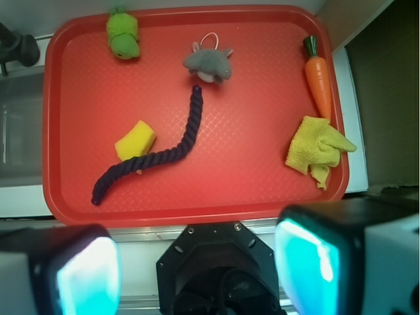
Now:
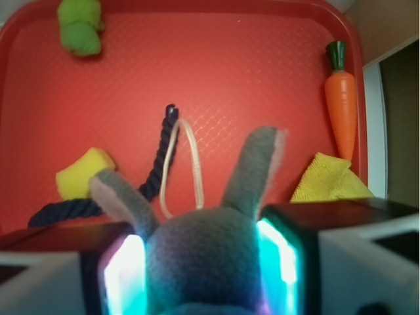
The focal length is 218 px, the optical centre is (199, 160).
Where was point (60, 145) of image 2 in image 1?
[112, 126]
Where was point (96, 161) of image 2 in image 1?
[145, 129]
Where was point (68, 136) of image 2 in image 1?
[118, 118]
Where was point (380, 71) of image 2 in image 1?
[347, 54]
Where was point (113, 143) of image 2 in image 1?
[153, 121]
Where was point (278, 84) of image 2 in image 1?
[271, 70]
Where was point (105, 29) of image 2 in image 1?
[140, 39]
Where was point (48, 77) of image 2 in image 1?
[98, 76]
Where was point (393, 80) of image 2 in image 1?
[356, 59]
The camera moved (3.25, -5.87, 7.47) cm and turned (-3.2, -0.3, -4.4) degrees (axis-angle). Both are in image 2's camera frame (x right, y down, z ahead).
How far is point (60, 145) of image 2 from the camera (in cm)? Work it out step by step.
Match in image 1: (112, 126)
Lens distortion: too large to triangulate
Depth by eye ≈ 22.6 cm
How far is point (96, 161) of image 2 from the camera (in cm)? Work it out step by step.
Match in image 1: (145, 129)
Lens distortion: small
Without the rotation = (145, 129) rotated by (3.2, 0.3, 4.4) degrees = (149, 112)
Shift in x = 149 - 96 = 53 px
Pixels from centre = 149 - 199 = -50 px
Depth = (focal length * move right - pixels from centre * move ahead) / shift = (218 * 3.25 - (-50) * 7.47) / 53 = (708.5 - (-373.5)) / 53 = 1082 / 53 = 20.4 cm
